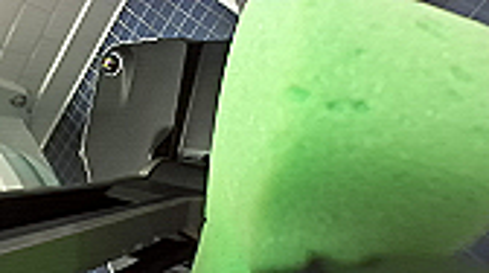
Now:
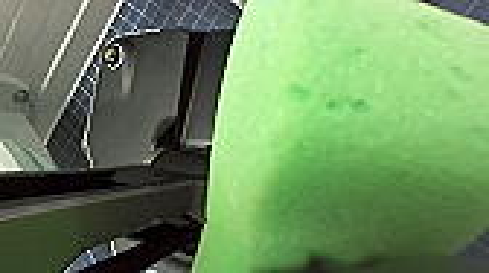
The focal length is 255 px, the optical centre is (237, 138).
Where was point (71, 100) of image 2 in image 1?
[68, 105]
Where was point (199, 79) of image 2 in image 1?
[196, 89]
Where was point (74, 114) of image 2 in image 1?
[71, 119]
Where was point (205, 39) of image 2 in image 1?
[202, 49]
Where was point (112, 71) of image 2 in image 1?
[110, 79]
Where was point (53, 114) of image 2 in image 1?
[51, 119]
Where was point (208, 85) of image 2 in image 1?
[205, 96]
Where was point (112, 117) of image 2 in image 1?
[109, 125]
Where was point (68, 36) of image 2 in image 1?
[66, 41]
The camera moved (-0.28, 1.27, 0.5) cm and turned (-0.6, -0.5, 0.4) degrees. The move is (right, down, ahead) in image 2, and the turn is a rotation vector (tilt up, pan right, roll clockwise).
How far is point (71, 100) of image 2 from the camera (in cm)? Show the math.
Match in image 1: (68, 105)
Lens distortion: small
With the camera's turn undone = (68, 105) rotated by (0.6, 0.5, -0.4) degrees = (71, 104)
Disparity in y = 104 − 100 = 4 px, too small to triangulate
Depth ≈ 102.3 cm
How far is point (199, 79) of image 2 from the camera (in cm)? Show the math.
Match in image 1: (196, 89)
Lens distortion: small
With the camera's turn undone = (196, 89) rotated by (0.6, 0.5, -0.4) degrees = (198, 87)
Disparity in y = 87 − 79 = 8 px, too small to triangulate
Depth ≈ 51.8 cm
